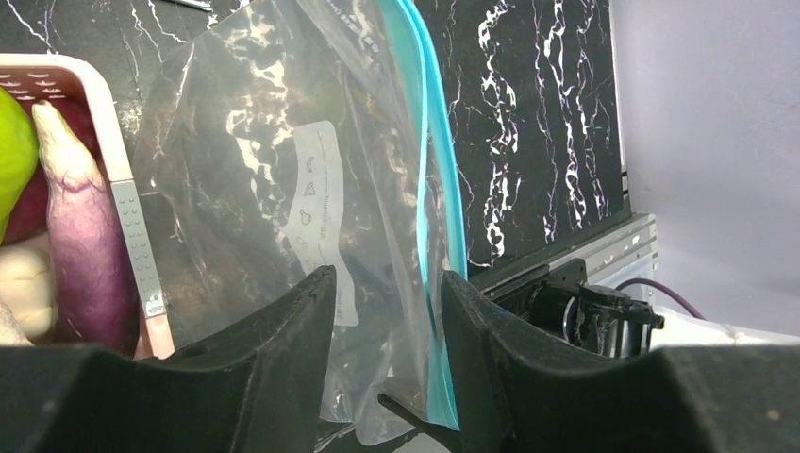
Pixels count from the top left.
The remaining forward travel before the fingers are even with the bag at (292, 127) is 21.4 cm.
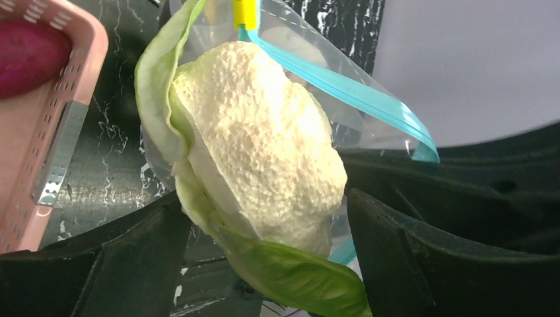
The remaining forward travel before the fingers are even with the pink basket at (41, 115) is 11.1 cm.
